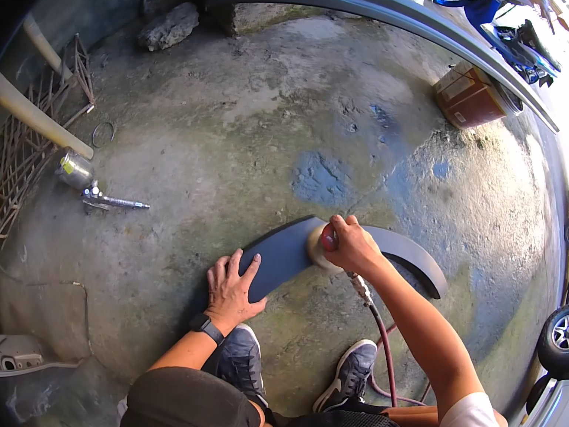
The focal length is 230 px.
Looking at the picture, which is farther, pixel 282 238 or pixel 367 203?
pixel 367 203

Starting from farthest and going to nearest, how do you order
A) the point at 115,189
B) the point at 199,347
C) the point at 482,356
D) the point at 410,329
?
the point at 482,356 > the point at 115,189 > the point at 199,347 > the point at 410,329

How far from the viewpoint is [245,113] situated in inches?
22.11

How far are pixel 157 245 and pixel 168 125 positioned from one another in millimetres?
308

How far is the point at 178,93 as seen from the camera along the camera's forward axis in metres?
0.54

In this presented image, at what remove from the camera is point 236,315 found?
0.41 metres

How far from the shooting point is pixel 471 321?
644 mm

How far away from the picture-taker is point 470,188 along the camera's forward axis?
705mm

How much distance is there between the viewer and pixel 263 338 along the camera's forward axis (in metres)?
0.51

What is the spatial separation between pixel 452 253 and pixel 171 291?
35.01 inches

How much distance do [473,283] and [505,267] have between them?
0.36 m

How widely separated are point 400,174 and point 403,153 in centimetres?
7.4

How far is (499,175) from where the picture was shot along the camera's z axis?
77.3 cm

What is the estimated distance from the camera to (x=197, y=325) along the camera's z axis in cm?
36.7

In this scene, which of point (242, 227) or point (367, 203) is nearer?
point (242, 227)

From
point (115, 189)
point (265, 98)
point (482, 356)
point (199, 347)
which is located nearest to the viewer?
point (199, 347)

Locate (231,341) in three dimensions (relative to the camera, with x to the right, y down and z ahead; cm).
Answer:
(-13.1, 29.3, 46.6)

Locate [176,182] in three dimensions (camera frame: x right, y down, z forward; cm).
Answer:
(-26.3, -7.7, 51.2)

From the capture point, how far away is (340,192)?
0.59 metres

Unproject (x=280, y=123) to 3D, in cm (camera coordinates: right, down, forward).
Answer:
(-1.5, -23.8, 57.7)

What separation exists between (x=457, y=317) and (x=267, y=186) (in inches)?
32.92

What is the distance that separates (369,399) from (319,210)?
65.2cm

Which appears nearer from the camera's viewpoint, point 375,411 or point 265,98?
point 375,411
